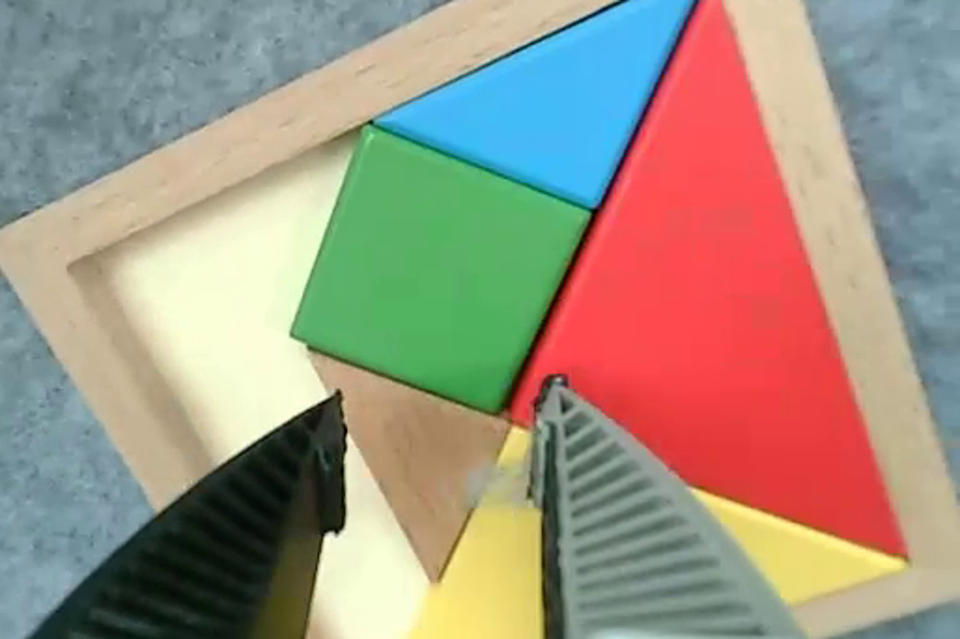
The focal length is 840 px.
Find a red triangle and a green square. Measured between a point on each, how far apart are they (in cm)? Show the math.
Red triangle: pixel (688, 322), depth ≈ 12.6 cm
Green square: pixel (443, 256), depth ≈ 12.6 cm
Offset across the image ≈ 3.8 cm
Depth offset = 12.6 − 12.6 = 0.0 cm
Total distance = √(offset across the image² + depth offset²) = √(3.8² + 0.0²) = 3.8 cm
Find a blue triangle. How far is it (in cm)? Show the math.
Position in the image: (548, 116)
Edges: (539, 42), (606, 184)
Apparent size = √((606 − 539)² + (184 − 42)²) = 157 px
True size ≈ 2.2 cm
Depth = focal length × true size ÷ apparent size = 840 × 2.2 ÷ 157 = 11.8 cm
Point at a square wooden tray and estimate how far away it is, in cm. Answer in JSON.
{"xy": [120, 269], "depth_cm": 13.7}
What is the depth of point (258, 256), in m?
0.135
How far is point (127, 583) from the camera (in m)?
0.089
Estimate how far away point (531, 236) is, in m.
0.123
